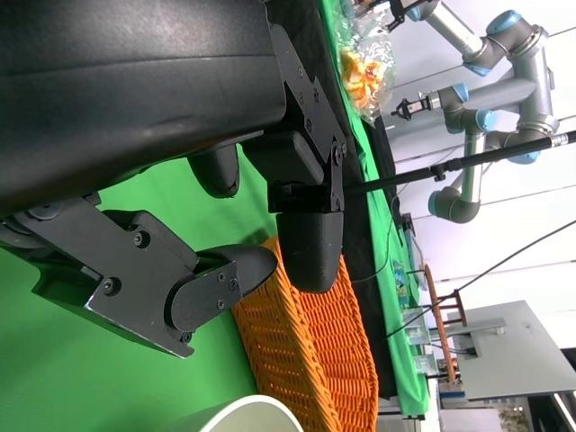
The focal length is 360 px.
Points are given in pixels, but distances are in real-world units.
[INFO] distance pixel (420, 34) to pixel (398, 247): 3.4 ft
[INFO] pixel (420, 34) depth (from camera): 5.2 ft
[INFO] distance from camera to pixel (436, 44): 5.2 ft
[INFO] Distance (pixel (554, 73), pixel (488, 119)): 1.6 ft
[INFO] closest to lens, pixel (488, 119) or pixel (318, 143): pixel (318, 143)
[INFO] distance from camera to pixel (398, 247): 3.8 ft
